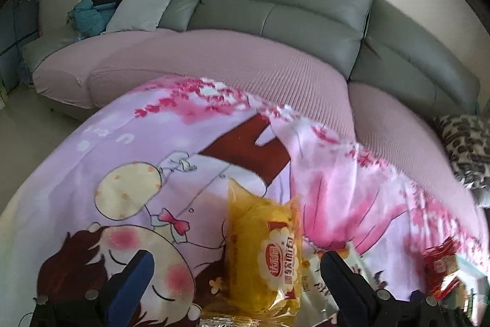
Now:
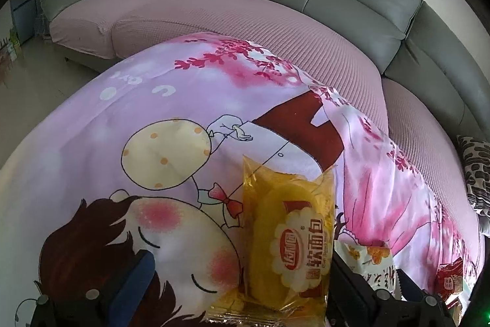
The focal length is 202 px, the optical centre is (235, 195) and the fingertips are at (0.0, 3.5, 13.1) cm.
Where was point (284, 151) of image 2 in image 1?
[226, 173]
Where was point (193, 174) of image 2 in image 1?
[146, 204]
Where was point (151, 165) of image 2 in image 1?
[116, 201]
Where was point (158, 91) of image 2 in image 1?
[121, 140]
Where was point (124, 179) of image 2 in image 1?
[97, 214]
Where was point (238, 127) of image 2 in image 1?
[184, 160]
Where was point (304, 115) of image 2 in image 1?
[249, 137]
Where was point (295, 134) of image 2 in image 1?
[238, 156]
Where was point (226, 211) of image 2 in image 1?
[174, 230]
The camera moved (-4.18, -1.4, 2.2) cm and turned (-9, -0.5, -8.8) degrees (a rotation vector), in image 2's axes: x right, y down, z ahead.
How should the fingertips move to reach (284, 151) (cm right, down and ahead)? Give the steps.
In image 1: (226, 173)
Lens distortion: small
With the camera's turn undone = (226, 173) rotated by (9, 0.5, 8.8) degrees = (234, 139)
Parallax in x = 234 - 284 = -50 px
Pixels from centre = 234 - 235 = -1 px
Depth = (focal length × move right - pixels from centre × move ahead) / parallax = (202 × (-4.18) - (-1) × 2.2) / (-50) = (-844.36 - (-2.2)) / (-50) = -842.16 / (-50) = 16.8 cm
Right of the camera ≈ 4.2 cm
Down from the camera ≈ -3.8 cm
From the fingertips = (right, down, depth) - fingertips = (4.2, -3.8, 16.8) - (0.0, 3.5, 13.1) = (4.2, -7.3, 3.7) cm
Would closing now pinch that exact spot? no
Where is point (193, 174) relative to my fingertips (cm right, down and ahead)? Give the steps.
In image 1: (146, 204)
Lens distortion: too large to triangulate
Estimated depth ≈ 13.4 cm
Right of the camera = (x - centre x) × depth / focal length = (193 - 235) × 13.4 / 202 = -2.8 cm
Down from the camera = (y - centre y) × depth / focal length = (174 - 195) × 13.4 / 202 = -1.4 cm
From the fingertips = (right, down, depth) - fingertips = (-2.8, -1.4, 13.4) - (0.0, 3.5, 13.1) = (-2.8, -4.9, 0.3) cm
Would closing now pinch that exact spot? no
